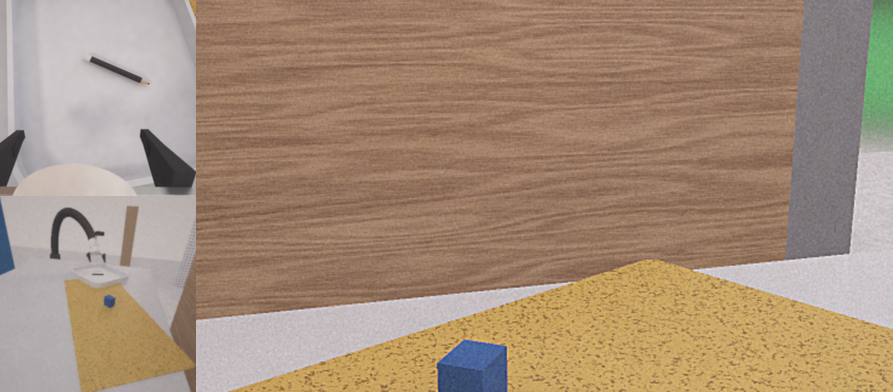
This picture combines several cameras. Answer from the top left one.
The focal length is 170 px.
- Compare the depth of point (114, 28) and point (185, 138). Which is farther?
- point (114, 28)
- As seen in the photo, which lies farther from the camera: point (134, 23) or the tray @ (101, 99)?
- point (134, 23)
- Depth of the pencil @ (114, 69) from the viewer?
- 24.0 centimeters
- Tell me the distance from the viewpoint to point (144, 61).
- 26.2 centimeters
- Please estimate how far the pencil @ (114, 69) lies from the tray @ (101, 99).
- 4.6 centimeters
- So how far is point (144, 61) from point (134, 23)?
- 6.9 centimeters
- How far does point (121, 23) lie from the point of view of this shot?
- 27.7 centimeters
